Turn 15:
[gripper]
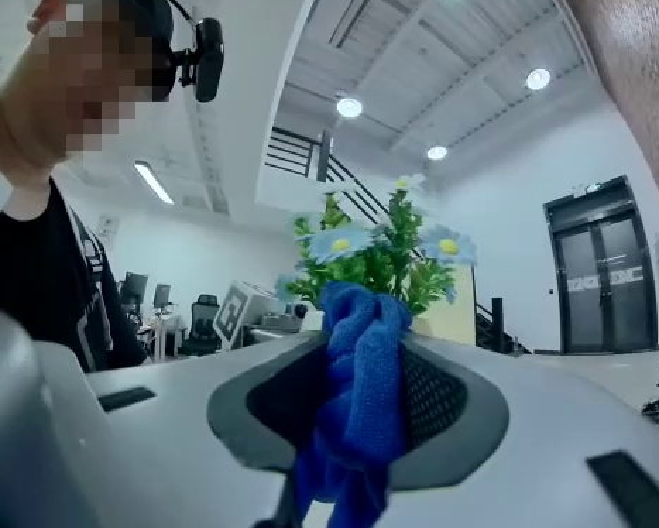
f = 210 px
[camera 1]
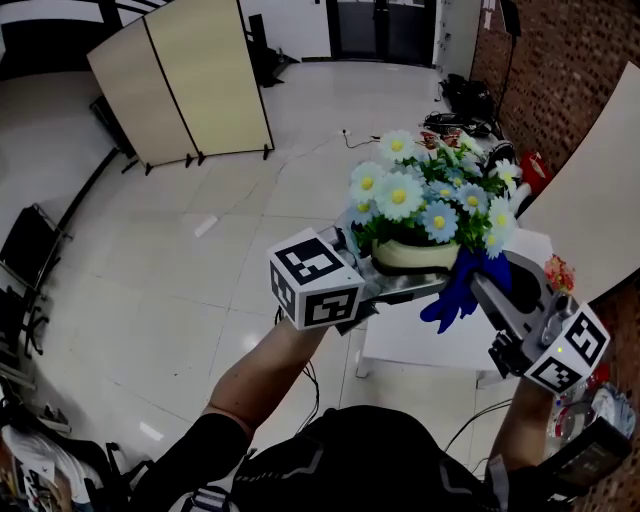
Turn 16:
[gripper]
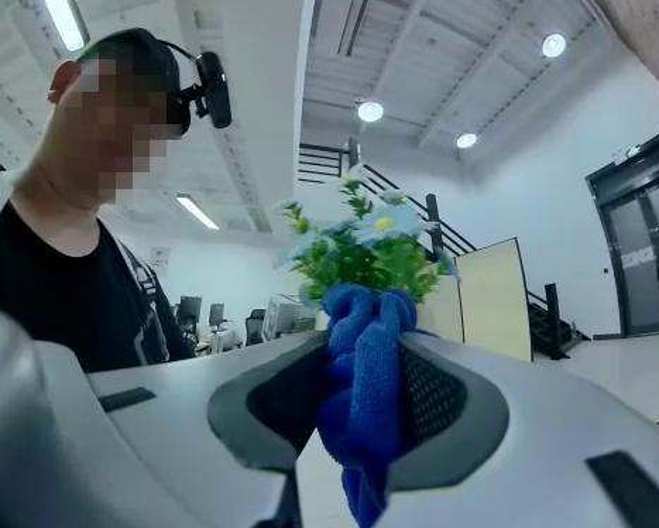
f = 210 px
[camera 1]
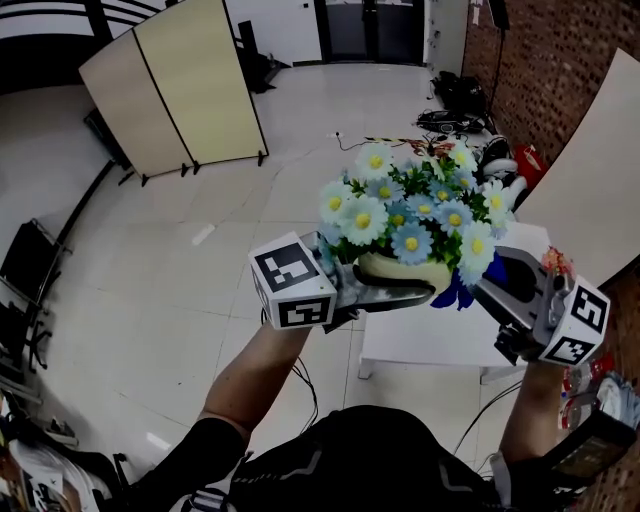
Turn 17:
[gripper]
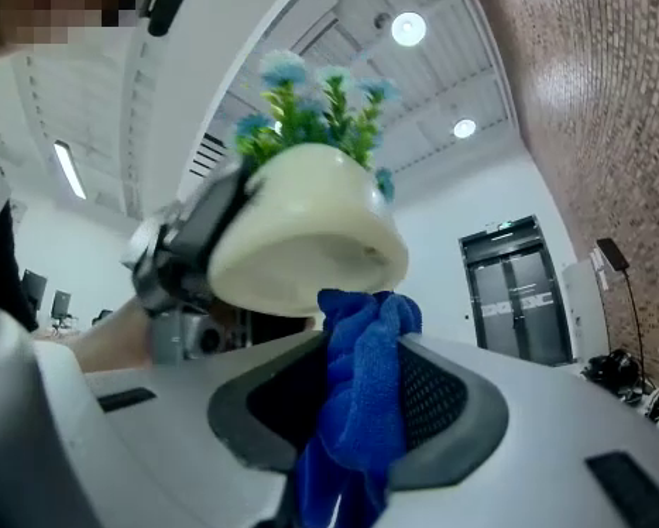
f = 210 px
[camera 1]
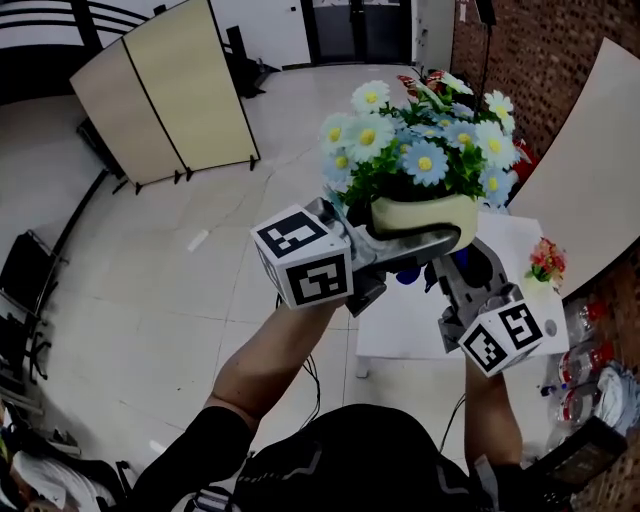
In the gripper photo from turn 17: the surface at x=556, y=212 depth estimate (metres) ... 2.9
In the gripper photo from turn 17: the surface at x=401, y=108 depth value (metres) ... 4.0
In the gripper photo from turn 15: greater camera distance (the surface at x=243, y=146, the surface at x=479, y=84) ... surface at x=479, y=84
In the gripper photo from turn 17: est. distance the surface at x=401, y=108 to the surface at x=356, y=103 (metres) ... 1.1
